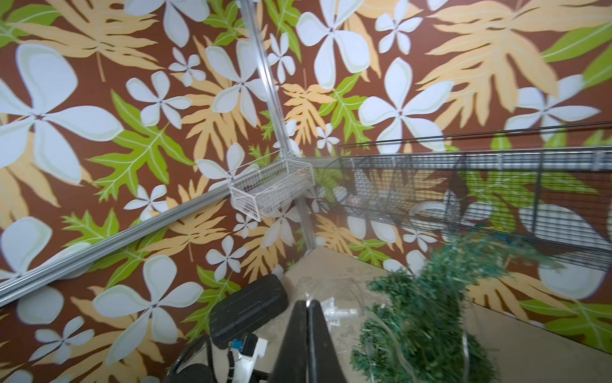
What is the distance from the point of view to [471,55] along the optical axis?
40.1cm

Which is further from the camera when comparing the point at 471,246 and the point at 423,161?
the point at 423,161

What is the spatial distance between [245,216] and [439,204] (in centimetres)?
62.8

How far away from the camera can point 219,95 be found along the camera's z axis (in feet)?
2.309

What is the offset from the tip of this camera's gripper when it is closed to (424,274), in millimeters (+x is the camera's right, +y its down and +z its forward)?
(121, 29, 124)

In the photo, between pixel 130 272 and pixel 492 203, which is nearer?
pixel 492 203

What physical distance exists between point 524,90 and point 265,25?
0.721 m

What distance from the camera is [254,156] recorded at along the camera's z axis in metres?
0.812

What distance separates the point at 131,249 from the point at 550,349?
100.8 centimetres

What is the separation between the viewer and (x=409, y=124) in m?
0.529

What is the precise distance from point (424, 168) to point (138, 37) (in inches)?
30.87

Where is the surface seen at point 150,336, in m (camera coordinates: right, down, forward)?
(-0.449, 0.394, 0.623)

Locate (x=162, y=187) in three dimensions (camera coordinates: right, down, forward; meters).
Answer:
(-0.406, -0.009, 0.613)

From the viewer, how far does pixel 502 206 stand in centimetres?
46.5

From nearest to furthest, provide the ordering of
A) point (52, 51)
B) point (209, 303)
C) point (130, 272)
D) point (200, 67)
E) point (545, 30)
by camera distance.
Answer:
1. point (545, 30)
2. point (52, 51)
3. point (130, 272)
4. point (200, 67)
5. point (209, 303)

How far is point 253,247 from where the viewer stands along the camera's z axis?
2.759 ft

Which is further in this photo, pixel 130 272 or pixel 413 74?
pixel 130 272

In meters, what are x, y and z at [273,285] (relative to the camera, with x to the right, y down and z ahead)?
(-0.108, 0.306, 0.748)

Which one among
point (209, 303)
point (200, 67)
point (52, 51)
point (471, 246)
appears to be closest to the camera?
point (471, 246)

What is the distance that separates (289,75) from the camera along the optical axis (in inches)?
28.98

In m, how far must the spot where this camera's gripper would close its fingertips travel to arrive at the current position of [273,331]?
0.679

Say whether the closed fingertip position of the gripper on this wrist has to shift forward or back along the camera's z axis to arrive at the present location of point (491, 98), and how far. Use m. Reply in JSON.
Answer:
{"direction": "forward", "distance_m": 0.312}

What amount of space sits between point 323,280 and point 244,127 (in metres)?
0.598

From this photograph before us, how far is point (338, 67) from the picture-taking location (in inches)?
23.49

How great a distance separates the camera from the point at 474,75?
1.346 ft

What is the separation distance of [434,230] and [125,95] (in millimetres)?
877

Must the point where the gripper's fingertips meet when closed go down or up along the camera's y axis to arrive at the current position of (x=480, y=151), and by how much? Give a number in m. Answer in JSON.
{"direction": "up", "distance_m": 0.126}
